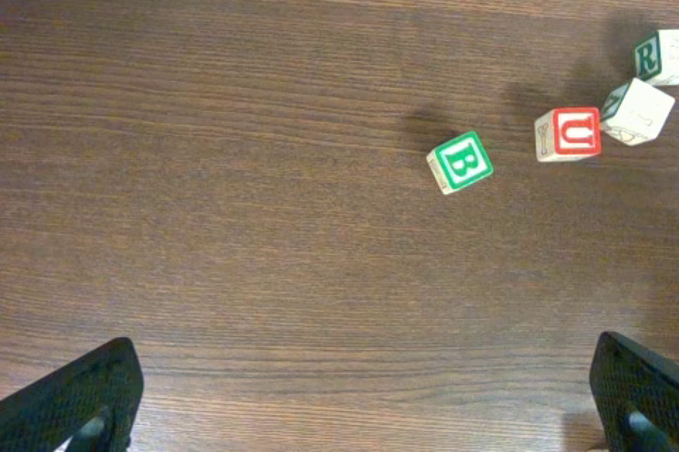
Could you work out how far sideways the hand needs to shift to line up with the pale block at <638, 106>?
Answer:
Right by 0.175 m
If we only count the gripper's forward direction, how far is the pale block at <638, 106> from the fingertips?
Answer:
0.222 m
